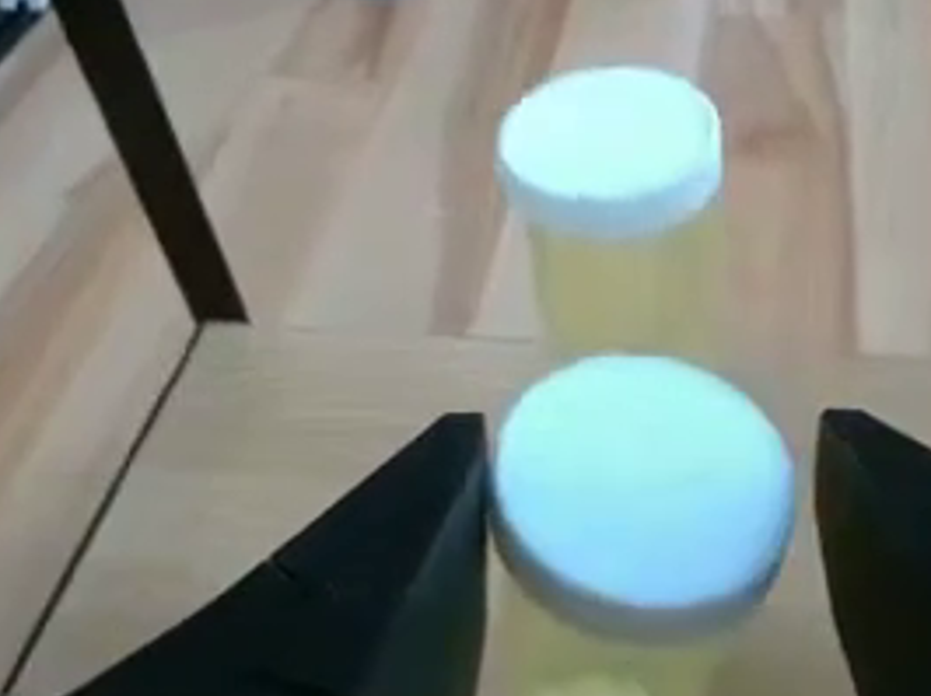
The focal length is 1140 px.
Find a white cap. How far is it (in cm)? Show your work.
Position in the image: (642, 473)
Endpoints: (644, 358), (644, 638)
Span in pixels = 638 - 358 = 280 px
Physical span ≈ 2.6 cm
Depth = focal length · physical span / span in pixels = 1140 · 2.6 / 280 = 10.6 cm
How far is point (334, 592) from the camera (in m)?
0.070
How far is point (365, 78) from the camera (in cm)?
34.9
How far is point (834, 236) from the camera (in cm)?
27.6
